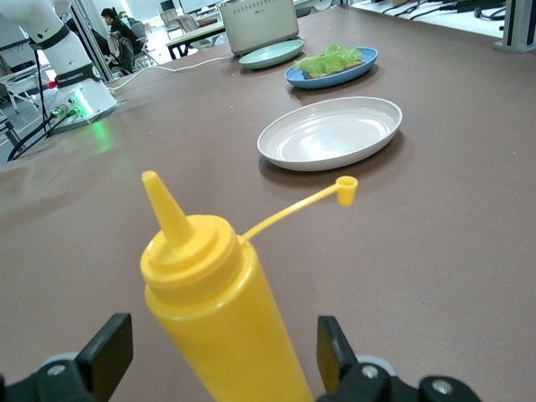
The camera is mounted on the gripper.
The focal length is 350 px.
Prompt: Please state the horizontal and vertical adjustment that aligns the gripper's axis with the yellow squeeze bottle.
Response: 0.004 m to the left, then 0.031 m up

